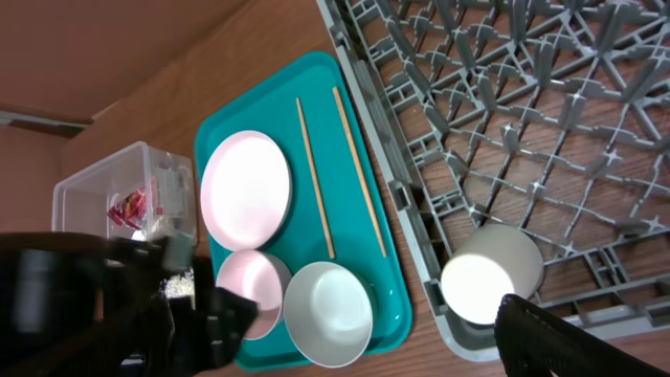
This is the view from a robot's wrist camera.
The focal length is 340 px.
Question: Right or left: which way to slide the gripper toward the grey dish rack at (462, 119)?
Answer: Right

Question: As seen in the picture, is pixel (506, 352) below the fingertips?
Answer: Yes

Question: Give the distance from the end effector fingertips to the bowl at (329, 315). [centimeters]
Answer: 37.1 cm

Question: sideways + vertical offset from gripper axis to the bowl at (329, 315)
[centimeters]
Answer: Left 0.5 cm / down 26.4 cm

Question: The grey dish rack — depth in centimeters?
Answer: 37.4 cm

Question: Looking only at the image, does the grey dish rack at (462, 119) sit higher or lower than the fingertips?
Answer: Higher

